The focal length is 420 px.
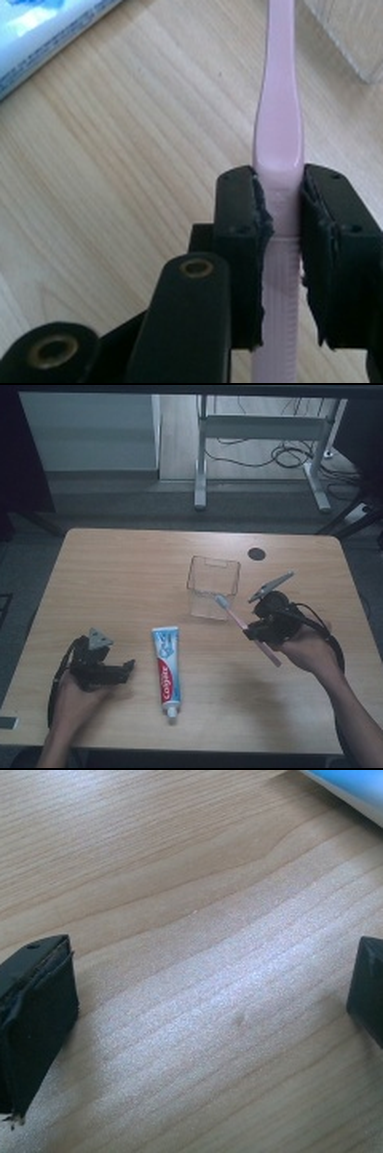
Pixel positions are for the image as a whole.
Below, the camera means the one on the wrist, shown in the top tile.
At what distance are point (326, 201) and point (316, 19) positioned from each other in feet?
0.563

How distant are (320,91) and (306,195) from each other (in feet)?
0.459

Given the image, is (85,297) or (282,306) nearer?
(282,306)

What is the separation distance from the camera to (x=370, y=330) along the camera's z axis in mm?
75

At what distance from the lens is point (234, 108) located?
218 mm

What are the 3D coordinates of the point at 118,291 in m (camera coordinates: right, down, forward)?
(-0.034, 0.048, 0.210)

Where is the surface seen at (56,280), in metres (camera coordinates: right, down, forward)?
(-0.065, 0.043, 0.215)

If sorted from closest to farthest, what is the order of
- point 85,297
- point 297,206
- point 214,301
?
1. point 214,301
2. point 297,206
3. point 85,297

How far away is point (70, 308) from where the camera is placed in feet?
0.694

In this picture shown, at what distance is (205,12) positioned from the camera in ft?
0.756

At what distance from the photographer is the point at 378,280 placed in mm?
70

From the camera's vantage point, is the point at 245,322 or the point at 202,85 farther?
the point at 202,85

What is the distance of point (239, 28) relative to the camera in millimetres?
226

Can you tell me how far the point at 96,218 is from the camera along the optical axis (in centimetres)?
21.8

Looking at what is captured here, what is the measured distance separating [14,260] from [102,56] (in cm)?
11.6

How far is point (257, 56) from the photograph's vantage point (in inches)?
8.72

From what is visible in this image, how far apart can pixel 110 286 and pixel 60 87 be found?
4.31 inches

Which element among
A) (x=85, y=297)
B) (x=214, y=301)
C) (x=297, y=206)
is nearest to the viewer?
(x=214, y=301)

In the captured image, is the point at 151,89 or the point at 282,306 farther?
the point at 151,89

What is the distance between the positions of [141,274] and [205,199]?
0.157 feet

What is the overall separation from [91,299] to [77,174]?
2.48 inches

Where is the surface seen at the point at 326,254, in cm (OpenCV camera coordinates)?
(2.5, 1.2, 7.7)

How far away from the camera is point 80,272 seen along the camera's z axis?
214mm
